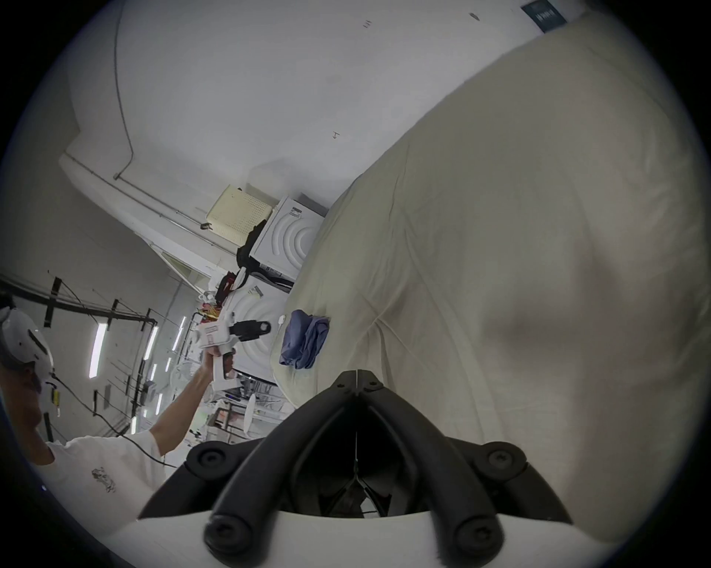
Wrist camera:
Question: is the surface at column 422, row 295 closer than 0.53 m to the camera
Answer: Yes

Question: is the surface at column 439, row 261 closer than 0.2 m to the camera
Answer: No

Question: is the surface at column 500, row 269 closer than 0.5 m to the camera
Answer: Yes

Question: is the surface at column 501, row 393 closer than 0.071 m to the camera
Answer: No

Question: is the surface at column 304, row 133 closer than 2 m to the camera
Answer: Yes

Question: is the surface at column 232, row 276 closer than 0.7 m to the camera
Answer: No

